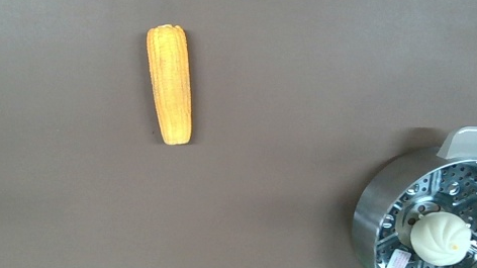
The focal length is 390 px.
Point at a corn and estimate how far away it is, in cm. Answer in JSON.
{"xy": [167, 38], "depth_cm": 48.4}
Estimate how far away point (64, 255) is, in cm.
59.5
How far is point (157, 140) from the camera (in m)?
0.56
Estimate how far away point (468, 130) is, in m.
0.49
